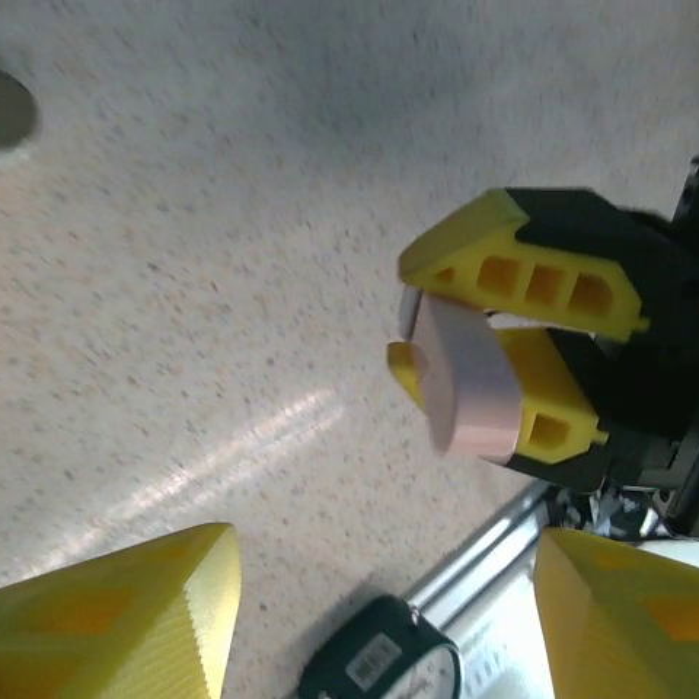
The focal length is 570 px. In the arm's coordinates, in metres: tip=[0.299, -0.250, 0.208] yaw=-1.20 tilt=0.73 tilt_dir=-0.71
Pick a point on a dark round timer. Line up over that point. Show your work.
Dark round timer: at (382, 663)
Going straight down, the gripper lands at: (110, 374)
Offset right in the image ≈ 0.121 m
Offset up in the image ≈ -0.175 m
Image right, in the arm's axes = (cos(yaw), sin(yaw)) = (cos(-1.20), sin(-1.20)) = (0.362, -0.932)
Image up, in the arm's axes = (-sin(yaw), cos(yaw)) = (0.932, 0.362)
Move = offset right * image right + offset up * image up = 0.121 * (0.362, -0.932) + (-0.175) * (0.932, 0.362) = (-0.119, -0.176) m
New position = tip + move = (0.299, -0.250) + (-0.119, -0.176) = (0.180, -0.426) m
Length of the move = sqrt((-0.119)^2 + (-0.176)^2) = 0.212 m
Already lined up (within 0.02 m)? 0.212 >= 0.02, so no
